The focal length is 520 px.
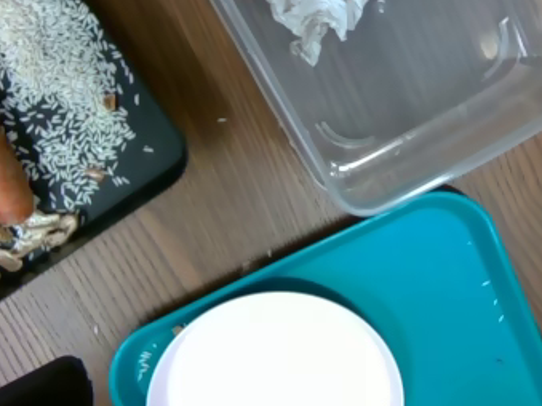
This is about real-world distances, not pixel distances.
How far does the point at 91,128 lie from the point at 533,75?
305 mm

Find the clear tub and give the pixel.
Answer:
(469, 154)

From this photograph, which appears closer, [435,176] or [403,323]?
[435,176]

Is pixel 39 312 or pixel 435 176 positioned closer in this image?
pixel 435 176

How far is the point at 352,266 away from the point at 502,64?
18.1 centimetres

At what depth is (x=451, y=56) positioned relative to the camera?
0.351 m

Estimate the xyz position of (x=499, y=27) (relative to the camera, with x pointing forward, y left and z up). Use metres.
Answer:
(0.347, -0.161, 0.124)

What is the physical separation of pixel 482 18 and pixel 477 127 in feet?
0.250

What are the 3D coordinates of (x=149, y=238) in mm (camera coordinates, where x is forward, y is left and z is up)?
(376, 83, -25)

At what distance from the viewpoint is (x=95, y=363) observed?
0.392 meters

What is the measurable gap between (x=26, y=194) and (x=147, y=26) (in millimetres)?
131

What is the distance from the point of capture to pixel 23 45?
13.55 inches

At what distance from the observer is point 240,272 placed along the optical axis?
0.380 m

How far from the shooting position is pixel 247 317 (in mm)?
371

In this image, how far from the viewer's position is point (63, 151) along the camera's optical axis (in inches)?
14.02

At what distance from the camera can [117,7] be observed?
1.143 feet

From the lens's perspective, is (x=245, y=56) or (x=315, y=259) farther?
(x=315, y=259)

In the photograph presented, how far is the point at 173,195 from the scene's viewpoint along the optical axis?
0.370 m
